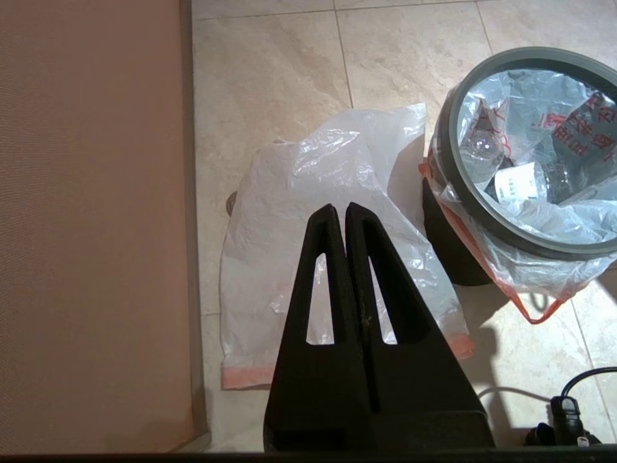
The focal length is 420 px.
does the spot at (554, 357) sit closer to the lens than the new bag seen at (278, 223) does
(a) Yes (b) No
(b)
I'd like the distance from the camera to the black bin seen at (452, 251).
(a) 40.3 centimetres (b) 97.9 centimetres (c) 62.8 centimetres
(c)
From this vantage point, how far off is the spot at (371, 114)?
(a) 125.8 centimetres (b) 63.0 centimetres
(b)
